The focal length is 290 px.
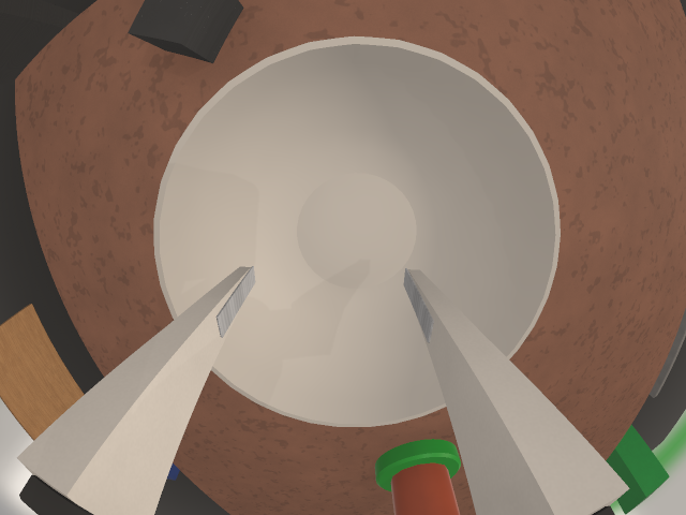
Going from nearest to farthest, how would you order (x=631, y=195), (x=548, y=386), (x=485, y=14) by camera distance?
1. (x=485, y=14)
2. (x=631, y=195)
3. (x=548, y=386)

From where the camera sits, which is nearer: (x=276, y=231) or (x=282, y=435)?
(x=276, y=231)

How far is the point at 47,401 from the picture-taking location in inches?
34.32

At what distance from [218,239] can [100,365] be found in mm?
236

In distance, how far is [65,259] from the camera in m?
0.17

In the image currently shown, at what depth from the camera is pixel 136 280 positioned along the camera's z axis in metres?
0.18

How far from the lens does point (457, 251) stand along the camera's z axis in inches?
6.15

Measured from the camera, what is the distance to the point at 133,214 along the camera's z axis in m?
0.16

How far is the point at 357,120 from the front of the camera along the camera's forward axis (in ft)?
0.42

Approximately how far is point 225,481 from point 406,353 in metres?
0.32

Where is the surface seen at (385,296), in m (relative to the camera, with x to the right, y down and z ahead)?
(0.026, 0.024, 0.176)

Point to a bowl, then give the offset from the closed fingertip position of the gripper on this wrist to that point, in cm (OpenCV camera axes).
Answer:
(346, 221), offset (0.8, -2.8, 3.9)

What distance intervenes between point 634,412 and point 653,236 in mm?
367

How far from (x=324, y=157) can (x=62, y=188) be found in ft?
0.71

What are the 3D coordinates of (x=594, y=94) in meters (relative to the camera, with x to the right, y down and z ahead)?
(0.181, -0.117, 0.131)

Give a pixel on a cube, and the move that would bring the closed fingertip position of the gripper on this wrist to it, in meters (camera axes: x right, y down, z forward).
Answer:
[187, 26], offset (-0.067, -0.115, -0.030)

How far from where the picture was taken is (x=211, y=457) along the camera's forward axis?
0.26 m

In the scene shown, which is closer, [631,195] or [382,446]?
[631,195]

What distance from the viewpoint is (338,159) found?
148 millimetres
